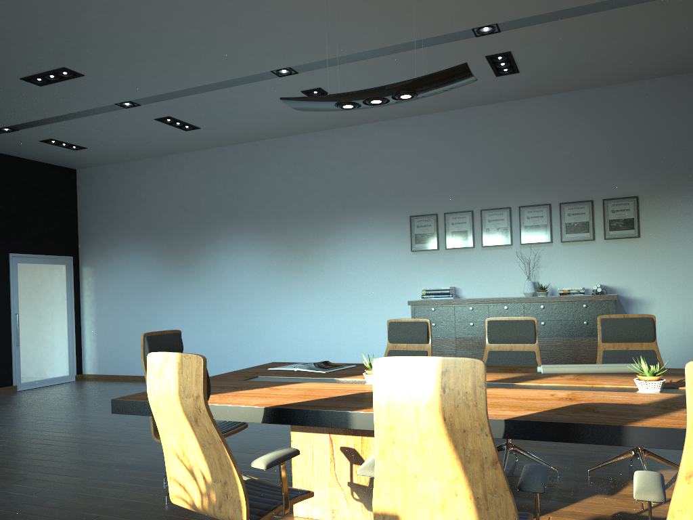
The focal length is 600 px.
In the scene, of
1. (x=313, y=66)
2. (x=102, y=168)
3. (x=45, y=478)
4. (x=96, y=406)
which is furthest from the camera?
(x=102, y=168)

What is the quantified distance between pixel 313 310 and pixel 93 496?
4.87 m

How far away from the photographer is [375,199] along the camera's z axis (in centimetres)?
833

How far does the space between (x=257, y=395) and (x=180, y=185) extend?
706cm

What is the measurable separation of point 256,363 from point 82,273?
3.84 metres

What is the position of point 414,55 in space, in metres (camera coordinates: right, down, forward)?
(0.68, -2.33, 6.01)

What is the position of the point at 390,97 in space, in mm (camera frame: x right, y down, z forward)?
(268, -1151, 3624)

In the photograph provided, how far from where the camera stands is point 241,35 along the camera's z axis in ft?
17.8

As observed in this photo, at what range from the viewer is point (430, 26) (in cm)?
536

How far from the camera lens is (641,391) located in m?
3.07

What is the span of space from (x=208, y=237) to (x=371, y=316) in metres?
3.01

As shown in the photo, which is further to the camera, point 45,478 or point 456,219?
point 456,219

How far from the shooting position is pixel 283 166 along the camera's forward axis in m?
8.92

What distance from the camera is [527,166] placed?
7509 mm

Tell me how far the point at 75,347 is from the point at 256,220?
4142 millimetres

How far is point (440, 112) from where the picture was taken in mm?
7958

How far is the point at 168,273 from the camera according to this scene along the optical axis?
386 inches

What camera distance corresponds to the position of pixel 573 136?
729 centimetres

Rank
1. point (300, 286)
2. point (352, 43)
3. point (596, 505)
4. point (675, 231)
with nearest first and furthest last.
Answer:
point (596, 505) → point (352, 43) → point (675, 231) → point (300, 286)

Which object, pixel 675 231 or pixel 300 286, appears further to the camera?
pixel 300 286

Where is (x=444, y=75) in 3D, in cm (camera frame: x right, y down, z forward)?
(56, -121, 341)

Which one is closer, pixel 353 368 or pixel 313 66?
pixel 353 368

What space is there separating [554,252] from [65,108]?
6220 millimetres
